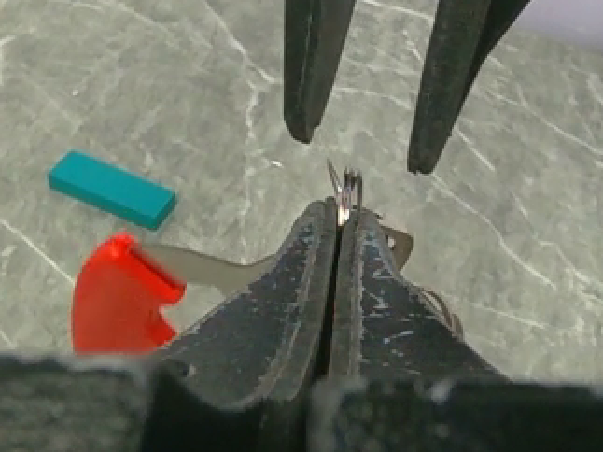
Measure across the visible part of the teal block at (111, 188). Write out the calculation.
Physical size ≈ 7.8 cm
Edge pixels: (56, 166), (168, 212)
Size in pixels = √((168 - 56)² + (212 - 166)²) = 121 px
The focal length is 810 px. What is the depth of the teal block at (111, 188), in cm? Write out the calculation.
Distance from the camera = focal length × physical size / size in pixels = 810 × 7.8 / 121 = 52.2 cm
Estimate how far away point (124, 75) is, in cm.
59.0
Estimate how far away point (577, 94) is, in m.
0.671
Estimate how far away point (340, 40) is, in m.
0.163
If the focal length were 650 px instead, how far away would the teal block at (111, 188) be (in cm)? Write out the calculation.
Distance from the camera = focal length × physical size / size in pixels = 650 × 7.8 / 121 = 41.9 cm
